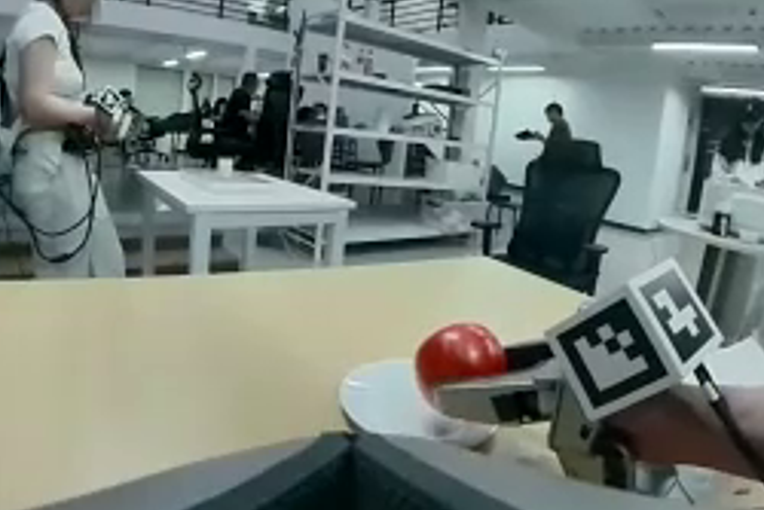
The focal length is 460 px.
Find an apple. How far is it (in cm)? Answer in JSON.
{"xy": [462, 352], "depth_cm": 35.9}
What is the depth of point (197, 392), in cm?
40.4
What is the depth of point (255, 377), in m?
0.448
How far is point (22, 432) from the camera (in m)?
0.304
